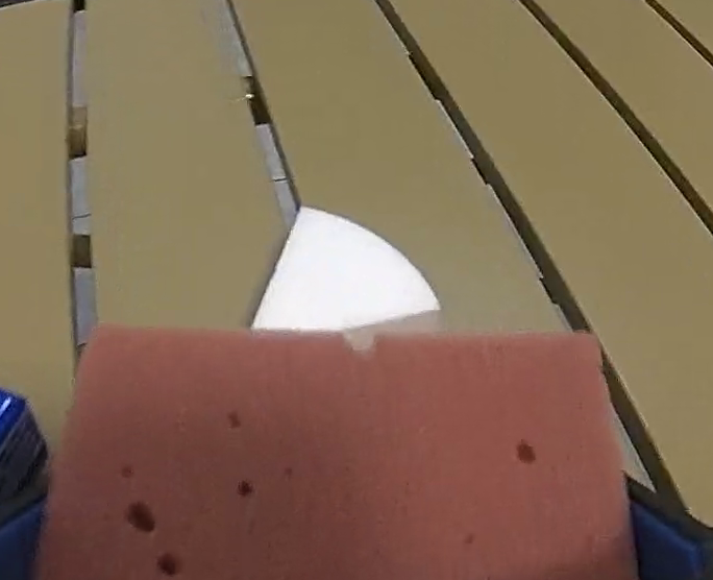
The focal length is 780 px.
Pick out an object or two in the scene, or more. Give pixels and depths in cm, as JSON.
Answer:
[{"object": "reddish-brown sponge", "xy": [333, 482], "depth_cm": 11.5}]

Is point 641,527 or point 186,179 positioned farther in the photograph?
point 186,179

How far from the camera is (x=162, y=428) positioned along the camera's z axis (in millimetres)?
120

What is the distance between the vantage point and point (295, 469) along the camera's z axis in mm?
116

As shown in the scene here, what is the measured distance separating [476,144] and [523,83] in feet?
0.13

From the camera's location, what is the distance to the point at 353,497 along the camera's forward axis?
4.50 inches

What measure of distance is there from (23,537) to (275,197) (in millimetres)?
134

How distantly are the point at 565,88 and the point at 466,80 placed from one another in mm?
35

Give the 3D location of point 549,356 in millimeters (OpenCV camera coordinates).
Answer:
(33, 11, 130)

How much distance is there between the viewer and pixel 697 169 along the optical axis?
232 millimetres

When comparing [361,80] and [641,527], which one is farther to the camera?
[361,80]

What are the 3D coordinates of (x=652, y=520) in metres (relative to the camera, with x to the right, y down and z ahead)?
(0.045, 0.035, 0.108)

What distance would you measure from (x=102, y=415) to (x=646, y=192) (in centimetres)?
17.3

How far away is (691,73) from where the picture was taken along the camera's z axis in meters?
0.27

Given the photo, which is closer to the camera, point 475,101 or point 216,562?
point 216,562

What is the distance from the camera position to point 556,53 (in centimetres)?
27.2

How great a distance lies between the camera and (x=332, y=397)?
12.4 cm

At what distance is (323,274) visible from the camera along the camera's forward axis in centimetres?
17.0
